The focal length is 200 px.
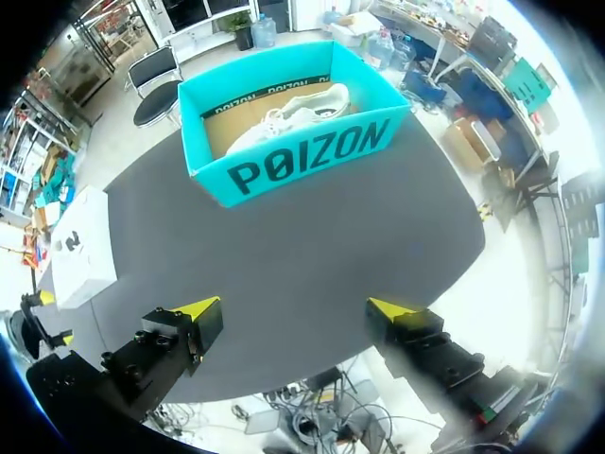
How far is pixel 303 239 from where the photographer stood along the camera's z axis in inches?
15.30

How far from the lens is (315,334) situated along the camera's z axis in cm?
35.1

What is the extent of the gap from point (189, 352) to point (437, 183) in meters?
0.56

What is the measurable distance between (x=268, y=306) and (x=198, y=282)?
6.27 inches

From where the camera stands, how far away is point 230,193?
0.35 metres

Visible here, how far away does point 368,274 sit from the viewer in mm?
372

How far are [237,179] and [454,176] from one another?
1.807 ft

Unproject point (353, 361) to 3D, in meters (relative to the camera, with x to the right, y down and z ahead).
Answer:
(0.320, 0.749, 0.917)

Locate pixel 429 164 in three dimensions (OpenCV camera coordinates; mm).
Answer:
(350, -172, 420)

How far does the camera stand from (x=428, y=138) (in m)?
0.44

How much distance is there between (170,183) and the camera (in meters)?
0.42

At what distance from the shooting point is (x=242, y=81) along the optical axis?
384 mm

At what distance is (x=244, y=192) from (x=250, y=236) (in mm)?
89

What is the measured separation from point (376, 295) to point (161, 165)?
619 millimetres

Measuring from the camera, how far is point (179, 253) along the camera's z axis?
387 mm

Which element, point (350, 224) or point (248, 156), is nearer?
point (248, 156)

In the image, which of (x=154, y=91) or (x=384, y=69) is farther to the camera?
(x=384, y=69)

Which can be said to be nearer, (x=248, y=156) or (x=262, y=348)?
(x=248, y=156)

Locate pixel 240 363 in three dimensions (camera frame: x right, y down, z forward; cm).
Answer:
(-11.7, 28.1, 33.8)

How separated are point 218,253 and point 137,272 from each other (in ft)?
0.82

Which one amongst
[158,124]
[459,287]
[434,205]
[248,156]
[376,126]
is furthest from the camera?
[158,124]

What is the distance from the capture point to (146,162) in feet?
1.45

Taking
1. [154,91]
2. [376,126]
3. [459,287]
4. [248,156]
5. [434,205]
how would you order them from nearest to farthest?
[248,156] → [376,126] → [434,205] → [154,91] → [459,287]
